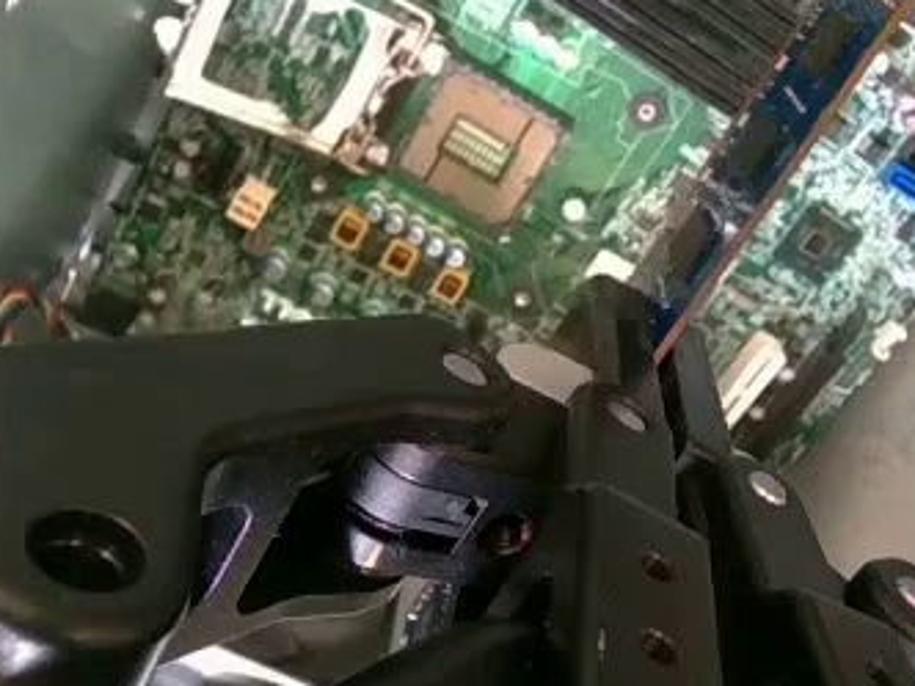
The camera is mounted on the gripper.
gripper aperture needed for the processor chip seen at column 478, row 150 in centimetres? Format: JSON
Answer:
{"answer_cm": 3.9}
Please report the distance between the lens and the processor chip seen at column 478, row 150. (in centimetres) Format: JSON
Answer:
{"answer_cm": 34.0}
